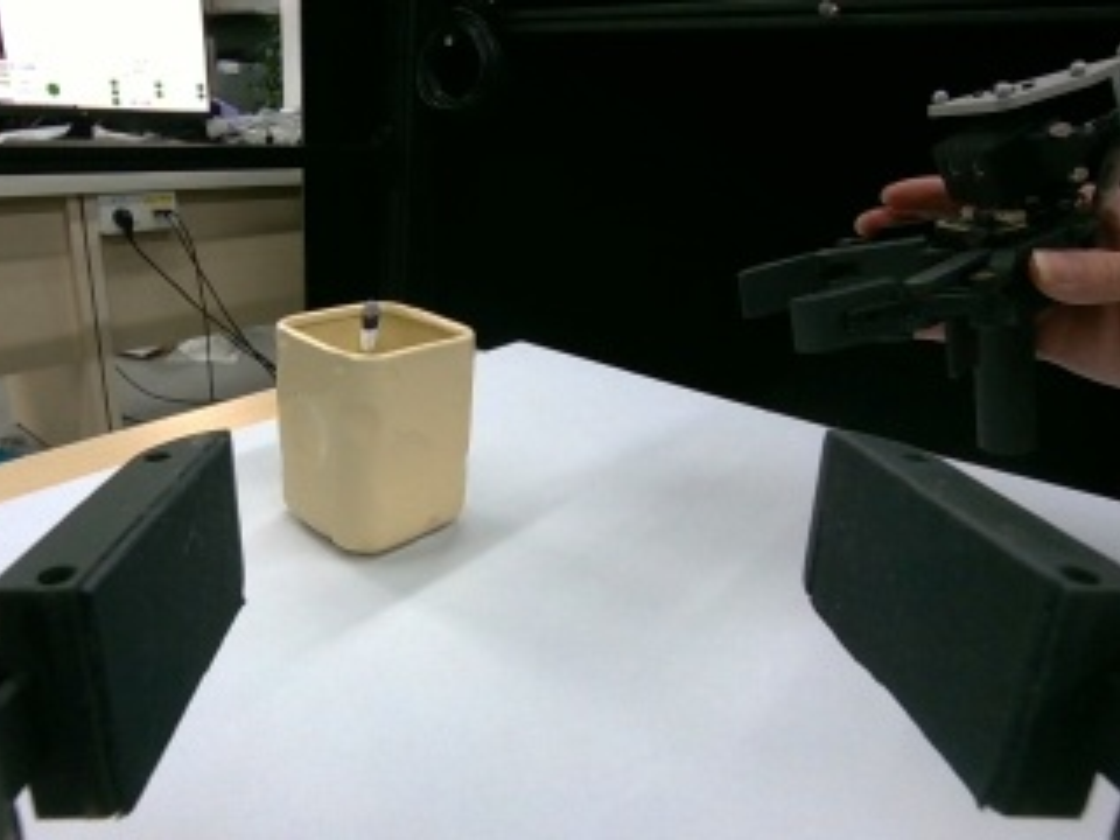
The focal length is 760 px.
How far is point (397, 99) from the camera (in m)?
1.43
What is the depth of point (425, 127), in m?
1.44
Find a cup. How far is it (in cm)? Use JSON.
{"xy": [376, 425], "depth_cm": 35.0}
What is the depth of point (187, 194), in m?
1.64
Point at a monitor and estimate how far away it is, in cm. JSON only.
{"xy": [64, 54], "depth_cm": 169.1}
